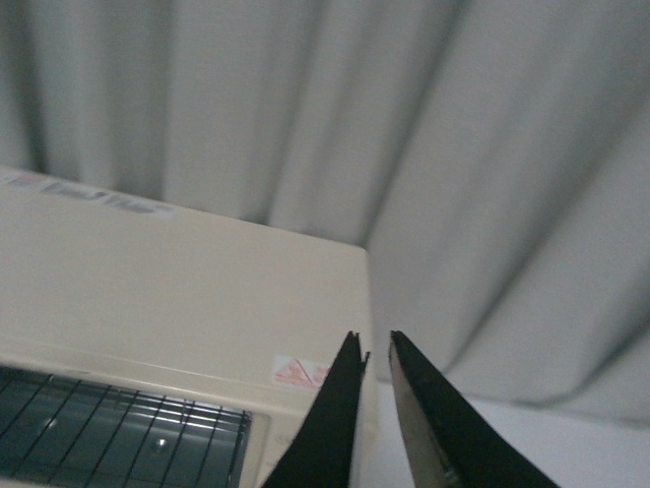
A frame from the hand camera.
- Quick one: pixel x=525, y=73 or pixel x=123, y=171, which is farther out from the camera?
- pixel x=123, y=171
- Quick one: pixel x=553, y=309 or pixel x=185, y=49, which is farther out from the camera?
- pixel x=553, y=309
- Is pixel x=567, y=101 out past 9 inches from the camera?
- yes
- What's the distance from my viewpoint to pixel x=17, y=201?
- 13.0 inches
